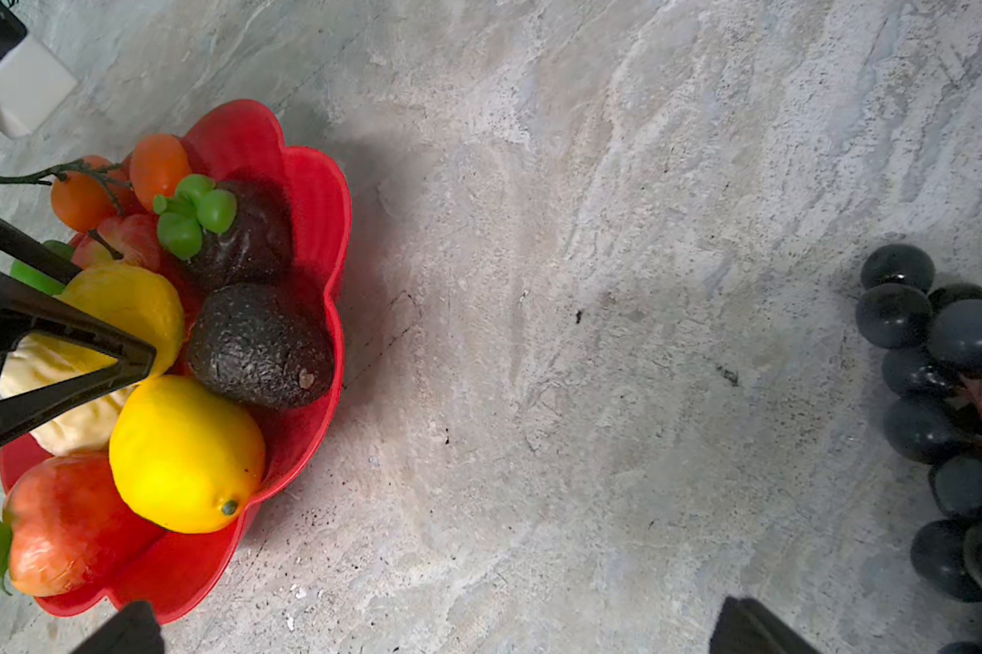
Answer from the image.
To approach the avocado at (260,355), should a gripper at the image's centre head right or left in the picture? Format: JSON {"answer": "left"}
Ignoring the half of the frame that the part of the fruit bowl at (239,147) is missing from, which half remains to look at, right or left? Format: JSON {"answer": "left"}
